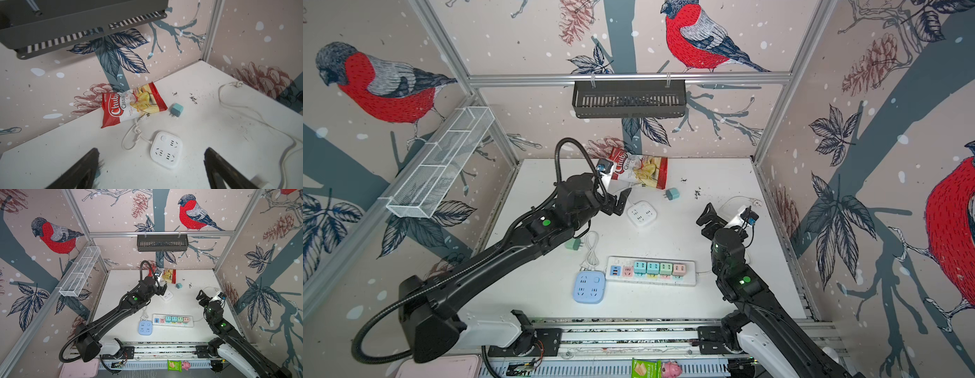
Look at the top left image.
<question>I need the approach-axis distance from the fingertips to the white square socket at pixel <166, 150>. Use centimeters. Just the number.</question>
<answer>17.2</answer>
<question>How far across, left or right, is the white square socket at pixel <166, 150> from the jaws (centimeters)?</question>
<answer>right by 5.6</answer>
